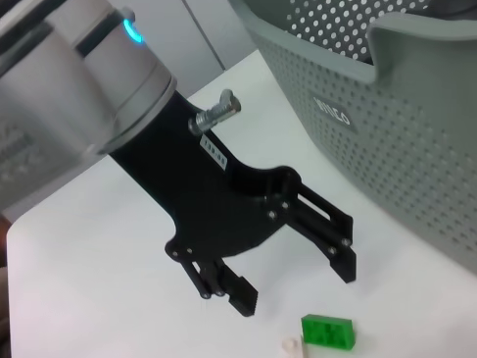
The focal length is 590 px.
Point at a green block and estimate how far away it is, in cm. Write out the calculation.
Location: (326, 332)
Edges: (301, 328), (354, 335)
Size in pixels = √((354 − 301)² + (335 − 328)²) = 53 px
Real size ≈ 3.4 cm
Distance = focal length × real size ÷ size in pixels = 590 × 3.4 ÷ 53 = 37.8 cm
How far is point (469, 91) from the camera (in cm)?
22.8
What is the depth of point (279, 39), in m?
0.372
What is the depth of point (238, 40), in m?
0.863
